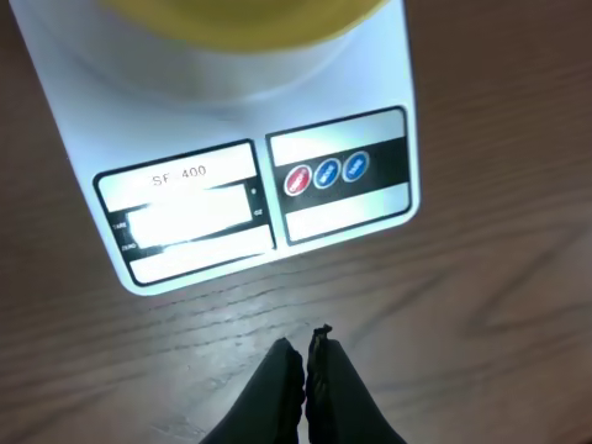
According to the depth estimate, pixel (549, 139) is 23.4 cm from the camera.
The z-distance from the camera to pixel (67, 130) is 15.6 cm.
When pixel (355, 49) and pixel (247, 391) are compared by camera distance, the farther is pixel (355, 49).
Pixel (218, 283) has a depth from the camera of 20.9 cm.
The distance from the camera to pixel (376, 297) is 23.3 cm.
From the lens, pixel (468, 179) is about 22.8 cm away.
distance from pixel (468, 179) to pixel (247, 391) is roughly 20.0 cm
